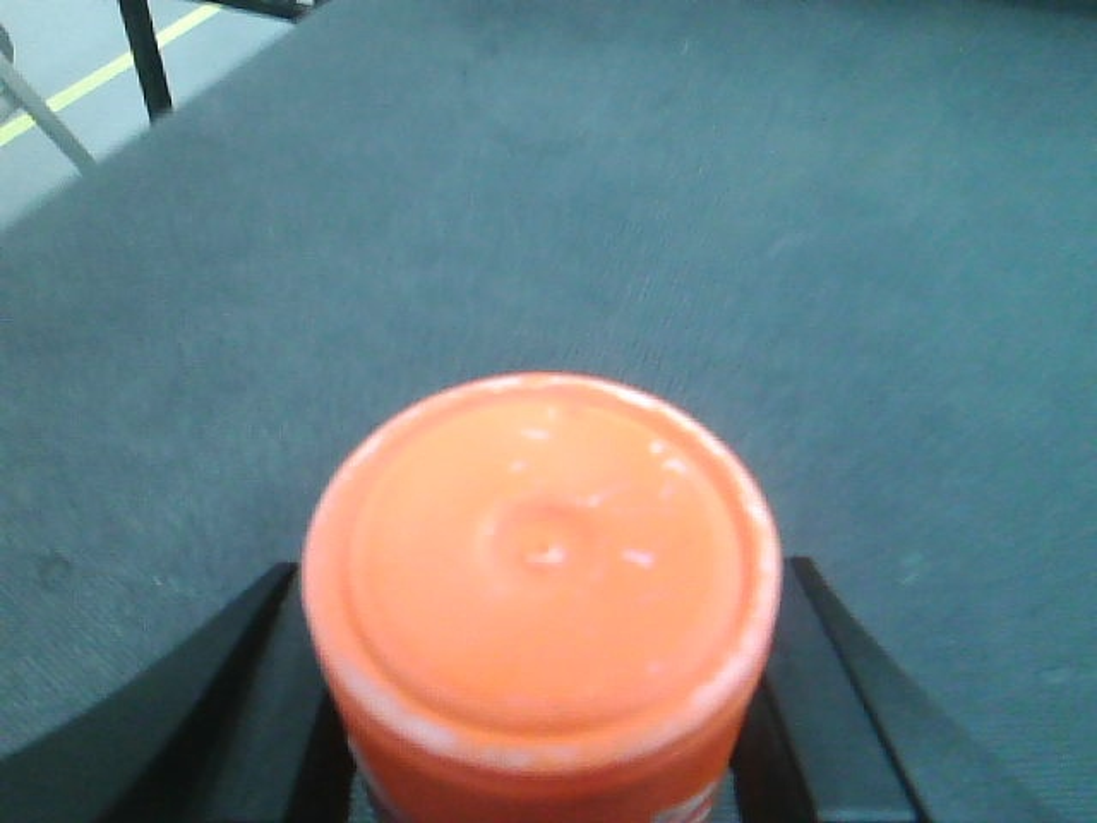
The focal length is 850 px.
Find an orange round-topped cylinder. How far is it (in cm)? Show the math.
Position in the image: (540, 558)
Edges: (302, 597), (780, 597)
Apparent size = 780 − 302 = 478 px
True size ≈ 4.4 cm
Depth = focal length × true size ÷ apparent size = 850 × 4.4 ÷ 478 = 7.8 cm
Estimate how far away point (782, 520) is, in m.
0.22
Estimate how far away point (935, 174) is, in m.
0.35
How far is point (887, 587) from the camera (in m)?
0.21
